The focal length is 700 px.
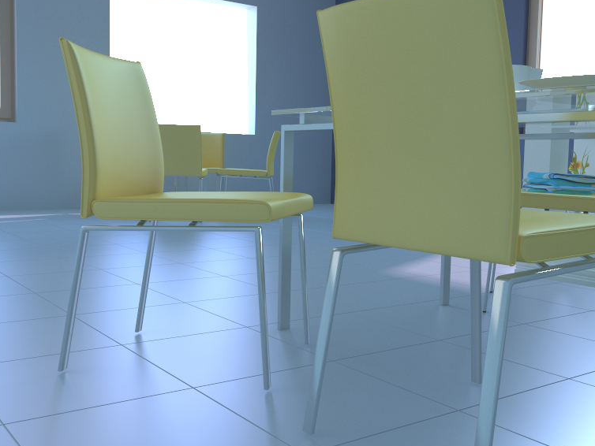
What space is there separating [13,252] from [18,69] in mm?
2937

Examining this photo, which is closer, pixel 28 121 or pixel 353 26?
pixel 353 26

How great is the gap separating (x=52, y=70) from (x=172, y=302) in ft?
14.0

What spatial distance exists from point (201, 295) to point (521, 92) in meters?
1.47

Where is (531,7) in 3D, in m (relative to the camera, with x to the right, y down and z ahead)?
(1.87, -1.72, 5.48)

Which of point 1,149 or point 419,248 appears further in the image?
point 1,149

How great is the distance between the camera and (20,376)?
148 cm

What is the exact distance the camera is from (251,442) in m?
1.15

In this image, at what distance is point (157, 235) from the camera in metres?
4.20

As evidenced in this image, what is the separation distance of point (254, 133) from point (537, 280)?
4.64 m

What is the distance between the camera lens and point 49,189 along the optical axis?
598 centimetres

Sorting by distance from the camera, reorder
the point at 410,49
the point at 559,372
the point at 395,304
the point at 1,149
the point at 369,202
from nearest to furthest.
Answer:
the point at 410,49 < the point at 369,202 < the point at 559,372 < the point at 395,304 < the point at 1,149

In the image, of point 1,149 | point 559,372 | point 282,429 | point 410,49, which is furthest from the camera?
point 1,149

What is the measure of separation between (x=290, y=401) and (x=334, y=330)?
1.90ft

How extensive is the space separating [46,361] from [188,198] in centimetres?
53

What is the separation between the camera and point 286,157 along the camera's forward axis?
1867 mm

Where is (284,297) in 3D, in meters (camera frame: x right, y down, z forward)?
(-0.03, 0.20, 1.90)

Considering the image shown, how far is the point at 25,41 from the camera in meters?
5.78

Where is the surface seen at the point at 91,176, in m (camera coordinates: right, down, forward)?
(-0.42, -0.10, 1.46)

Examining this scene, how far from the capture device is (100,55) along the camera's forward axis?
1.61 meters

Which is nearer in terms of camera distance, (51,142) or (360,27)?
(360,27)

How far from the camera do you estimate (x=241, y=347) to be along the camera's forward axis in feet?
5.65

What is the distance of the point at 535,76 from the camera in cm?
150
